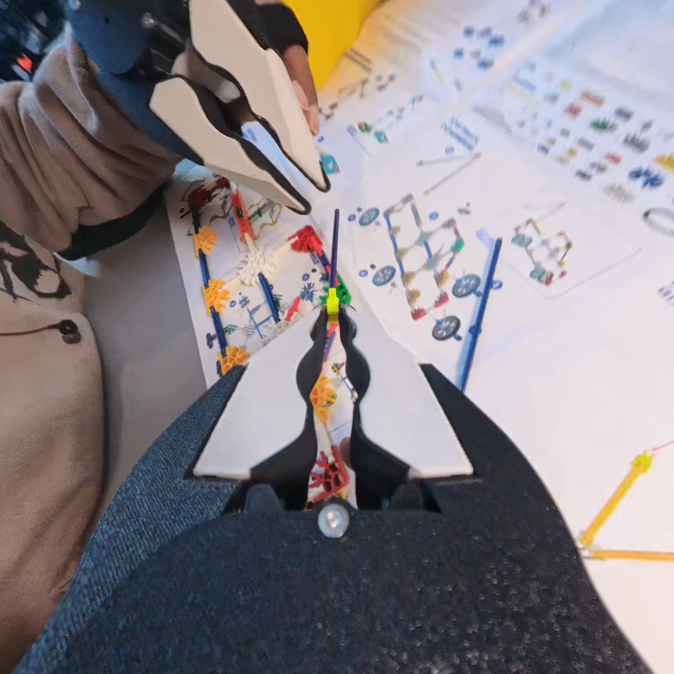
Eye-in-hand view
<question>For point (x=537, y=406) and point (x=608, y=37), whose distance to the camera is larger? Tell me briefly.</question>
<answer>Farther: point (x=608, y=37)</answer>
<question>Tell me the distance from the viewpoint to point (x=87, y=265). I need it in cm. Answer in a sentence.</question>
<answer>The depth is 37.2 cm.</answer>
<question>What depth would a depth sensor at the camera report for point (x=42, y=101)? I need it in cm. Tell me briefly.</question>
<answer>Maybe 26.7 cm.</answer>
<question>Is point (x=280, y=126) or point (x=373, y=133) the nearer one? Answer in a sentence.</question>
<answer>That would be point (x=280, y=126).</answer>
